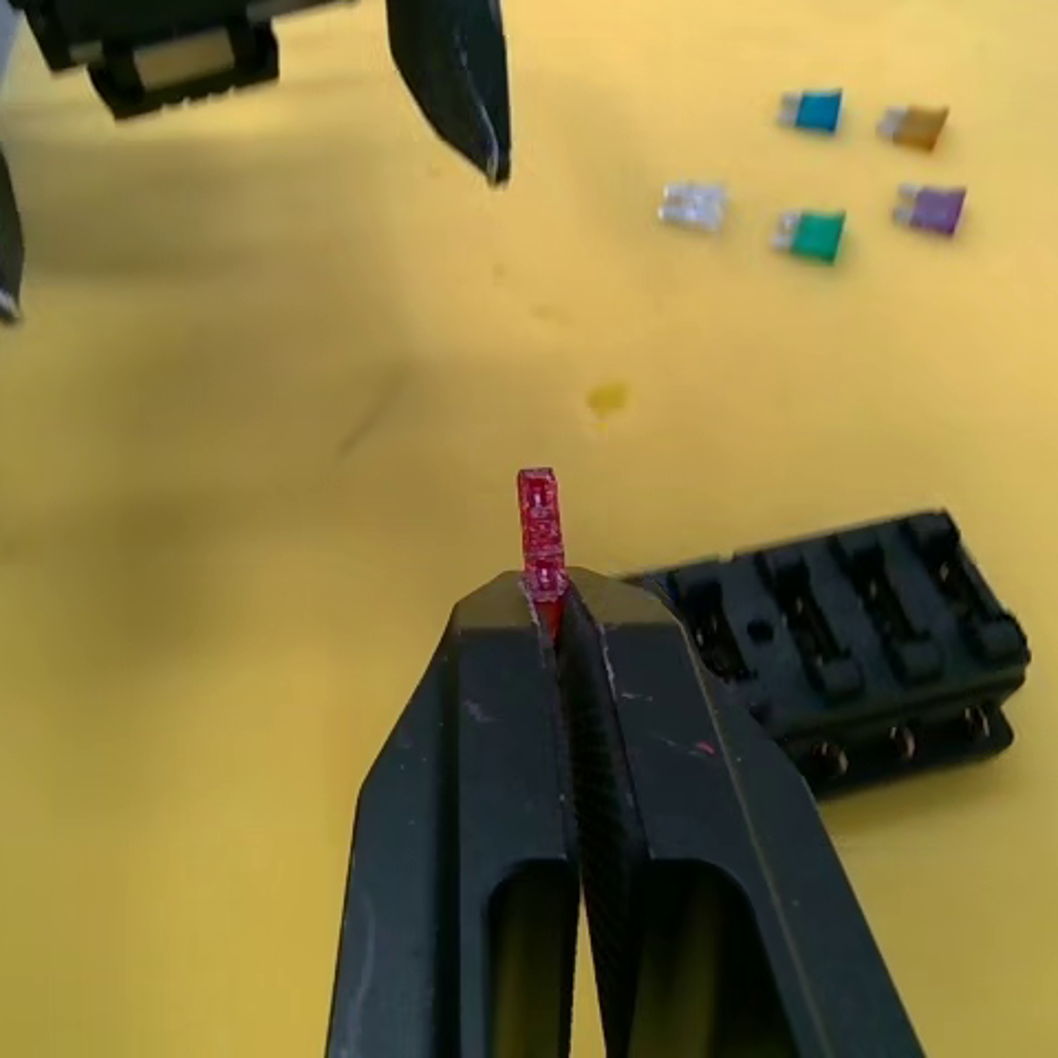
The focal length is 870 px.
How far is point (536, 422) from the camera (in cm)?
21.1
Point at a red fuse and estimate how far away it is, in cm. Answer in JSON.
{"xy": [543, 549], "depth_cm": 9.9}
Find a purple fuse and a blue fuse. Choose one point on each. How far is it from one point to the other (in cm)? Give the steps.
Purple fuse: pixel (924, 208), depth ≈ 24.0 cm
Blue fuse: pixel (812, 111), depth ≈ 26.4 cm
Gap in the image plane ≈ 4.4 cm
Depth gap = 26.4 - 24.0 = 2.4 cm
Straight-line distance = √(gap in the image plane² + depth gap²) = √(4.4² + 2.4²) = 5.0 cm
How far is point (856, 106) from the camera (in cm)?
27.0
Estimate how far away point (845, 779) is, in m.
0.156
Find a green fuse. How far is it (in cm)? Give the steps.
Location: (807, 232)
Edges: (779, 222), (841, 239)
Size in the image = √((841 - 779)² + (239 - 222)²) = 64 px
Real size ≈ 1.8 cm
Distance = focal length × real size / size in the image = 870 × 1.8 / 64 = 24.5 cm
